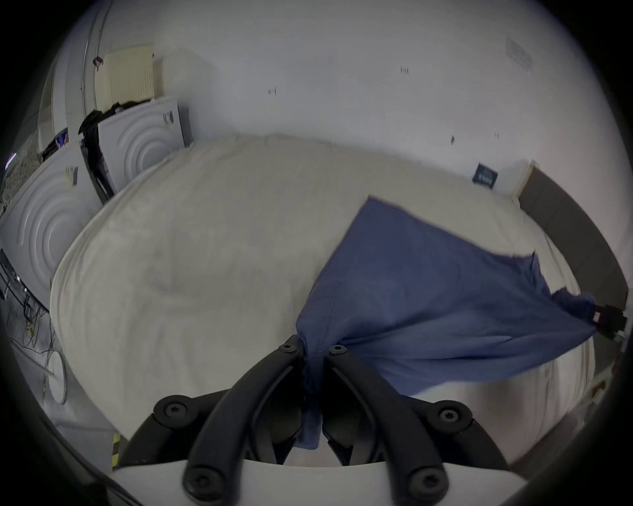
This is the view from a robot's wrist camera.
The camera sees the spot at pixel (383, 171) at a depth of 23 in.
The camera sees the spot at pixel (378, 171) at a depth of 22 in.
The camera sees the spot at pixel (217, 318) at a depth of 8 in.
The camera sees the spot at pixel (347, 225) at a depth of 14 in.
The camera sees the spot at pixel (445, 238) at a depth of 14 in.
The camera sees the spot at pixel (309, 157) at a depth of 24 in.
